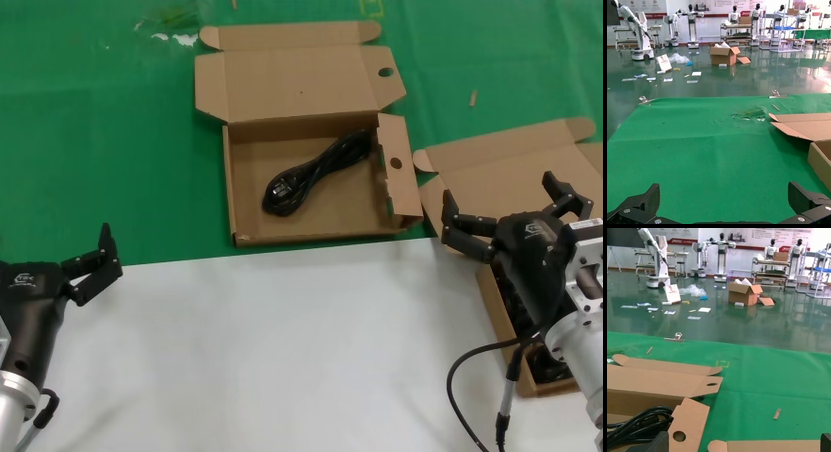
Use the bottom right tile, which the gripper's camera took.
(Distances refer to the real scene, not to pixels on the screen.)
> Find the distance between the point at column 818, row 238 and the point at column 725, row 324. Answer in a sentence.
Going straight from the point at column 818, row 238 to the point at column 725, row 324 covers 3.76 meters.
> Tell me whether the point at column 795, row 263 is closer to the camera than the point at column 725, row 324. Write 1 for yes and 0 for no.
0
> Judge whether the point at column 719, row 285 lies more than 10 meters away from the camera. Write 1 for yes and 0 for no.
0
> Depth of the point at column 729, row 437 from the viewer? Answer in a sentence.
The point at column 729, row 437 appears at a camera distance of 0.38 meters.
